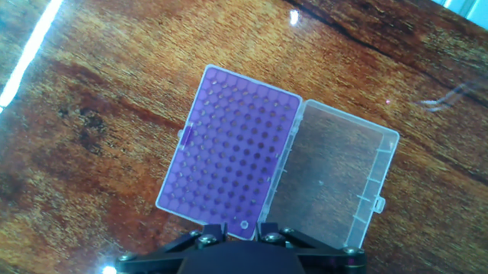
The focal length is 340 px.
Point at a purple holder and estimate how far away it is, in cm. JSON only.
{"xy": [216, 189], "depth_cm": 27.4}
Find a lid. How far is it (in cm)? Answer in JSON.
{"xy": [328, 199], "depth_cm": 31.2}
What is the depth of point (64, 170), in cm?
32.5
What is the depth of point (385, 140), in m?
0.312
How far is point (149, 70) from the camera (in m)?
0.326
